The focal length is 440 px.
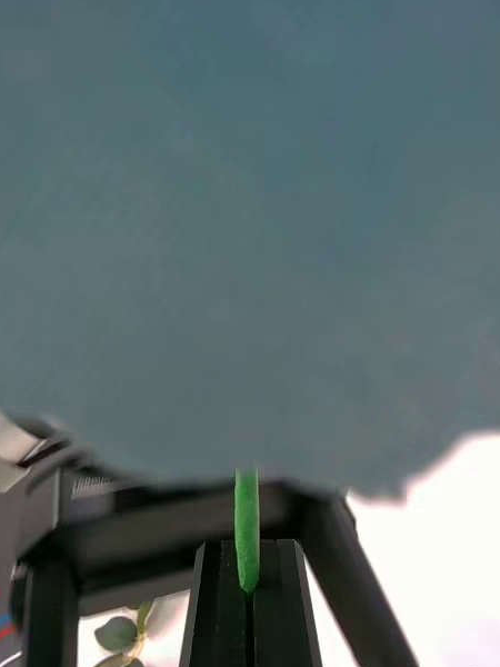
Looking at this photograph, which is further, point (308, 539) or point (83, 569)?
point (308, 539)

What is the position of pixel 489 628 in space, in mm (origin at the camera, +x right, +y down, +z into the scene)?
(180, 223, 328)

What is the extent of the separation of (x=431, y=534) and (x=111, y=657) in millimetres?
333

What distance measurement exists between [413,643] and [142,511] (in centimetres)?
31.1

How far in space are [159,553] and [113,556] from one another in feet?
0.054

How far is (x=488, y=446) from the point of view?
1.484 feet

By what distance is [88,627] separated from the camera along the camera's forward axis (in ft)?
1.517

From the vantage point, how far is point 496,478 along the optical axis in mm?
421

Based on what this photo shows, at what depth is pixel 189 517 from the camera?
15.6 centimetres

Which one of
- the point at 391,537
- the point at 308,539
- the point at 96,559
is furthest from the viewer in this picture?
the point at 391,537

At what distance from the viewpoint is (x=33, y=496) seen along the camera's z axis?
156 millimetres

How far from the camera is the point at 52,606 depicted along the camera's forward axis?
144 millimetres

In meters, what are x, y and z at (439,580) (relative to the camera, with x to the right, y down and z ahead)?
(0.160, 0.209, 0.368)

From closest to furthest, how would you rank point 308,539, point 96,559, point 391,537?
point 96,559 → point 308,539 → point 391,537

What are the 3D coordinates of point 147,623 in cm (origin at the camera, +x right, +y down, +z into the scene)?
(-10.6, 29.8, 44.0)

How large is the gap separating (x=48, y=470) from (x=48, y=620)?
48 mm

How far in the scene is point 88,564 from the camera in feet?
0.511

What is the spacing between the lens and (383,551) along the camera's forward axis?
1.333ft

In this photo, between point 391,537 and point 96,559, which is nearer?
point 96,559

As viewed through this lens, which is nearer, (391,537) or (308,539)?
(308,539)

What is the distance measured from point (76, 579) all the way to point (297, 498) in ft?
0.289

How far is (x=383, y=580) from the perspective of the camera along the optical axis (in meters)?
0.385

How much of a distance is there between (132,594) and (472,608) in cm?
30.4
